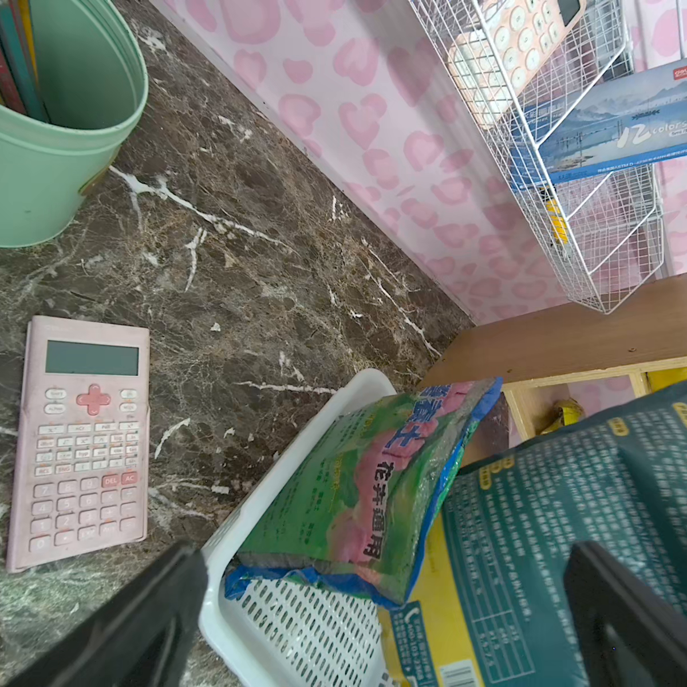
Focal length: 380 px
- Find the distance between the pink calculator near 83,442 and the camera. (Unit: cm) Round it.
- 28cm
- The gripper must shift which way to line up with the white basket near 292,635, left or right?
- left
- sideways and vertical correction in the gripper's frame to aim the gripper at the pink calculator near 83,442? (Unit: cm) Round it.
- left: 22cm, down: 10cm
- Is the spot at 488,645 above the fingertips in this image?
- no
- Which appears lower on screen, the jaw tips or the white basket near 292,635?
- the white basket near 292,635
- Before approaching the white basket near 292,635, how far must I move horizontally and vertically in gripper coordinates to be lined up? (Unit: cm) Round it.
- left: 10cm, down: 34cm
